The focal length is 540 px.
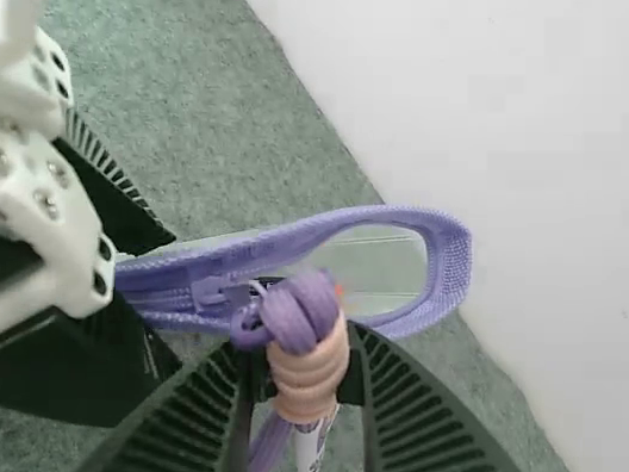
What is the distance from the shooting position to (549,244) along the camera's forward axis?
0.456 m

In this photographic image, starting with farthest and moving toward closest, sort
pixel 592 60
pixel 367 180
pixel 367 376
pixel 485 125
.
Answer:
1. pixel 367 180
2. pixel 485 125
3. pixel 592 60
4. pixel 367 376

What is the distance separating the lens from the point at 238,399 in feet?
0.336

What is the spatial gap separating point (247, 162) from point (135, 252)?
0.903 ft

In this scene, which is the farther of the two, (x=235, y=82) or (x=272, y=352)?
(x=235, y=82)

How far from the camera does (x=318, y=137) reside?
51.9cm

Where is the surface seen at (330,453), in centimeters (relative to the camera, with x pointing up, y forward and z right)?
(-14.6, 36.3, 1.1)

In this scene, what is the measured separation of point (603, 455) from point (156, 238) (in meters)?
0.492

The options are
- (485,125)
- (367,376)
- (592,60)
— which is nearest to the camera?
(367,376)

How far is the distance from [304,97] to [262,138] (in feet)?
0.300

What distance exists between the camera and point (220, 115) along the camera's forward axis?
0.453m

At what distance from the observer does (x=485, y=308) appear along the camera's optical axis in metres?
0.512

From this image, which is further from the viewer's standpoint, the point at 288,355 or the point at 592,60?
the point at 592,60

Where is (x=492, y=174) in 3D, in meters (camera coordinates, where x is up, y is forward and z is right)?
(0.054, 0.465, 0.157)

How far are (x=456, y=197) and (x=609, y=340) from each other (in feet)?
0.590

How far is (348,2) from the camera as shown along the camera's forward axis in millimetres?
489

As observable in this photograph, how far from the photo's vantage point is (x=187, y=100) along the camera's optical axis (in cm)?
43.8

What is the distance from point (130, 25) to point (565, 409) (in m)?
0.510

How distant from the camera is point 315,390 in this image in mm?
115

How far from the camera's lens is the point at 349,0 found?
0.488 meters

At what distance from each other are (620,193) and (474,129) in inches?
5.01

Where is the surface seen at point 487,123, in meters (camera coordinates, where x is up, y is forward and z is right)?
(0.097, 0.452, 0.149)

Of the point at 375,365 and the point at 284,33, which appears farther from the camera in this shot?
the point at 284,33
